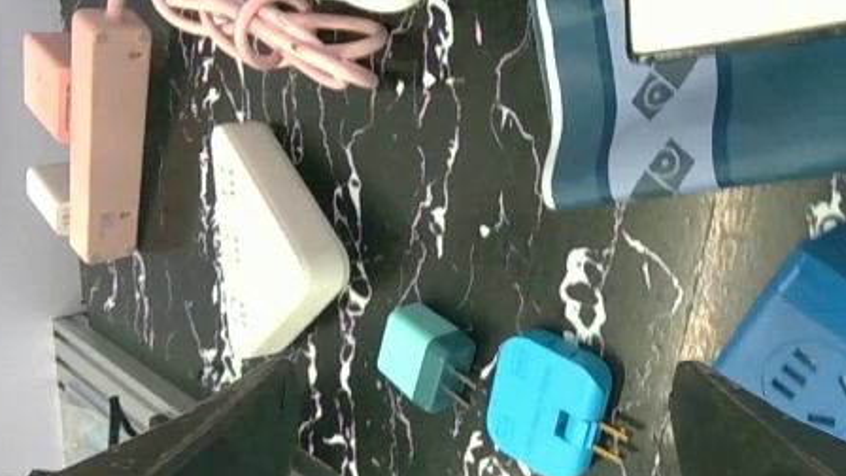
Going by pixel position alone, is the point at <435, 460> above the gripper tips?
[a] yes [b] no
b
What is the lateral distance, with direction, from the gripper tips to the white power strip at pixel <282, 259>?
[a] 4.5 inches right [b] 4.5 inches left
b
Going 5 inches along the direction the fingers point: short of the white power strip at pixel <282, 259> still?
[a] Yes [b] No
a
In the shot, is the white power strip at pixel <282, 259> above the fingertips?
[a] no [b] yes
b
